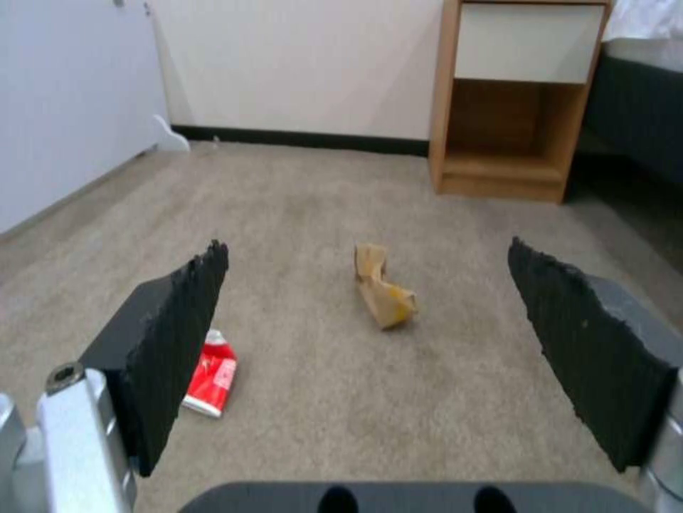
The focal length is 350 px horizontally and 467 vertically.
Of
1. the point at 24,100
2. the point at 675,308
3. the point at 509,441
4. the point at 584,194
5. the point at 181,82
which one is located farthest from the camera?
the point at 181,82

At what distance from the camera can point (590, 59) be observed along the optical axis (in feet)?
3.087

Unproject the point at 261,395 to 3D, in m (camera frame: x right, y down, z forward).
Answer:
(-0.128, 0.167, 0.558)

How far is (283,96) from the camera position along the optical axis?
140.6 cm

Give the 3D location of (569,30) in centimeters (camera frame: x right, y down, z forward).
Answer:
(61.6, -45.6, 92.6)

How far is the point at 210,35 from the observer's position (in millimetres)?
1364

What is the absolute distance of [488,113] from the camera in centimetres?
128.1

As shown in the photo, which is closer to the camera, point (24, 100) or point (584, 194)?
point (24, 100)

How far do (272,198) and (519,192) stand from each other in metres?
0.790

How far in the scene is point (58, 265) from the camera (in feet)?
2.656

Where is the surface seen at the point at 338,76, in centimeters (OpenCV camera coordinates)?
(-1.0, -52.5, 134.9)

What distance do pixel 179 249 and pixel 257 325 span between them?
333mm

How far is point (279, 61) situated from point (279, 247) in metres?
0.736

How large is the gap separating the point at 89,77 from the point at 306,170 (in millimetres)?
721

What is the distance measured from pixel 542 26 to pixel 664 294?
0.584m

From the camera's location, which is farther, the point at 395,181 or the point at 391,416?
the point at 395,181

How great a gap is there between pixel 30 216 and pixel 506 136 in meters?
1.528

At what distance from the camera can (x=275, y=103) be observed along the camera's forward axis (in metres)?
1.423

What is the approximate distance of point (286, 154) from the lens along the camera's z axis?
4.581ft

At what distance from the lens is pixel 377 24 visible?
4.144ft

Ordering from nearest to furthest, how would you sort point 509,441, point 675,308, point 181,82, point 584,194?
point 509,441
point 675,308
point 584,194
point 181,82

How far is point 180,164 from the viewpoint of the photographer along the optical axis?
1.302 meters

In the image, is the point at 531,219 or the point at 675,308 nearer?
the point at 675,308
